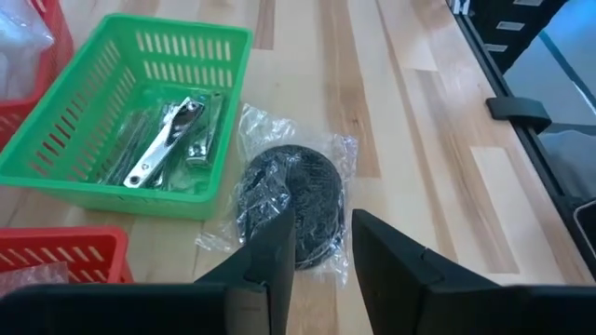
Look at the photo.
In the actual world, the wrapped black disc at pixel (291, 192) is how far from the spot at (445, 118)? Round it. 7 inches
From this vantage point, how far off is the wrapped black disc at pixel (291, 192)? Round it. 8 inches
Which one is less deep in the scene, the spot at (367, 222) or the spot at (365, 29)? the spot at (367, 222)
